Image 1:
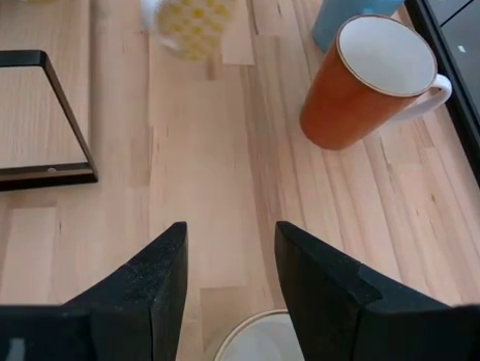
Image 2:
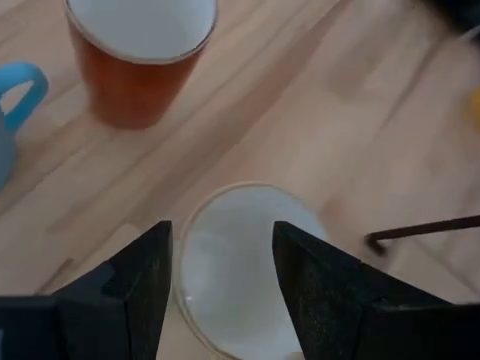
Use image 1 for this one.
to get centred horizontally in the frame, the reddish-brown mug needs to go left.
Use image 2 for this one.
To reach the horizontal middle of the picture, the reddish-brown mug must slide right.
